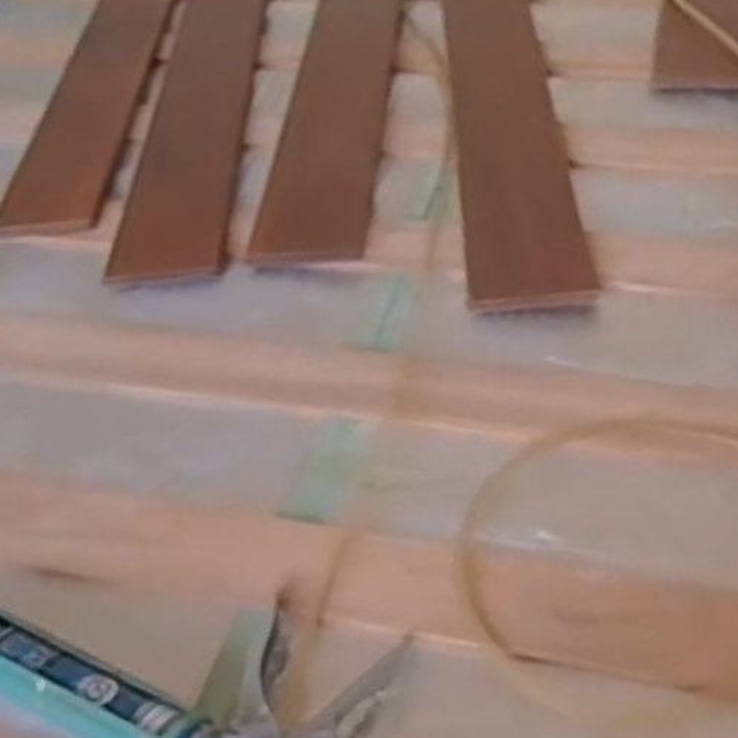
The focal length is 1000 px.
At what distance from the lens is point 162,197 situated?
1.164 meters

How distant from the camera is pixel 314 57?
136.9 centimetres

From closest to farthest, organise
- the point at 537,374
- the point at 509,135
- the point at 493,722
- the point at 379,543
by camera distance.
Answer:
the point at 493,722, the point at 379,543, the point at 537,374, the point at 509,135

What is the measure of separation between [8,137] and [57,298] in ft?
1.321

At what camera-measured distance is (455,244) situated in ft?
3.437

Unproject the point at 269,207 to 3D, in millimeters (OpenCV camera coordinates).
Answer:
(-113, -183, 1135)

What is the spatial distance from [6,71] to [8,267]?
51.7 centimetres

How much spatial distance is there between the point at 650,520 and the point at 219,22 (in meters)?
1.058

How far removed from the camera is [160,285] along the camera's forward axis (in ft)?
3.468

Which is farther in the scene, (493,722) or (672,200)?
(672,200)

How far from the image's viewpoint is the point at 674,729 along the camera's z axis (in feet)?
2.130

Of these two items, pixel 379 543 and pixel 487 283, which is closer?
pixel 379 543

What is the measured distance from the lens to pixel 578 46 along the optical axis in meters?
1.334

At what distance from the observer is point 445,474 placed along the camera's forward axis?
0.854 metres

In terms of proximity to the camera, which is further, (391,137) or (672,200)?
(391,137)

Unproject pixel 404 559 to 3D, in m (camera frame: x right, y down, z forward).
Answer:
(0.028, 0.149, 0.782)

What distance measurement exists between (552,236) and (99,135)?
2.041ft

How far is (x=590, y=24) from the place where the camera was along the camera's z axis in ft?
4.476

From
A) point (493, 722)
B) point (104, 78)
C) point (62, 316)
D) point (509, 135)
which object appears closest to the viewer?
point (493, 722)

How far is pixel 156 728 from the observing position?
661 mm

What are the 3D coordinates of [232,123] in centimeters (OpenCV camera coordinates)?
(-17.4, -31.3, 127.7)

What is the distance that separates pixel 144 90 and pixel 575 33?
599 mm

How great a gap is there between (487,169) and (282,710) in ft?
2.093
